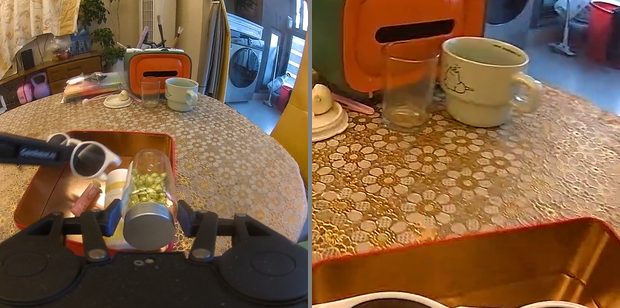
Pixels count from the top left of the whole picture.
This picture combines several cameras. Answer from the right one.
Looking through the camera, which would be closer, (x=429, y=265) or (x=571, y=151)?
(x=429, y=265)

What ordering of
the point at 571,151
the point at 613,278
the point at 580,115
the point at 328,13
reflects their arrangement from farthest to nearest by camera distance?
the point at 580,115, the point at 571,151, the point at 328,13, the point at 613,278

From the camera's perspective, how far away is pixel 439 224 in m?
0.323

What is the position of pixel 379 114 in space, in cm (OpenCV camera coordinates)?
(-9.0, -4.2, 45.2)

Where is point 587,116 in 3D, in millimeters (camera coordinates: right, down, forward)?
(151, -50, 526)

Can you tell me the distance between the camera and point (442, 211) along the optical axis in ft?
1.108

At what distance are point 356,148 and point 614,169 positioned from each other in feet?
0.847

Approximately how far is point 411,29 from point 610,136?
254mm

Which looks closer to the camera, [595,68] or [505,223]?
[505,223]

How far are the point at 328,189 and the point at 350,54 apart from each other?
0.468 feet

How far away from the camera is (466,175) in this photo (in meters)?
0.384

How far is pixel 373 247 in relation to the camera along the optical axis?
29.4cm

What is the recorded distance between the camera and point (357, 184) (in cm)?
35.0

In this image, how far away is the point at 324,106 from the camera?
16.71 inches

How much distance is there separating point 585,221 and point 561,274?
0.149 ft

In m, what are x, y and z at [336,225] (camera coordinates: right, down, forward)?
(-0.095, 0.052, 0.307)

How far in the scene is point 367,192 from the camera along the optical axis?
344 millimetres

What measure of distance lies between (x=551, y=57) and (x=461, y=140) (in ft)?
6.952

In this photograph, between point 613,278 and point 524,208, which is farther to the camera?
point 524,208

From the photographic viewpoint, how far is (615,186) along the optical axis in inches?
16.07

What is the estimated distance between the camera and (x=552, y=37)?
2.527m

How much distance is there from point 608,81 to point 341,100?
2.066 meters

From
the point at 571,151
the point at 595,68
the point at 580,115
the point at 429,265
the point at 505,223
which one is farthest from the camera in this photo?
the point at 595,68
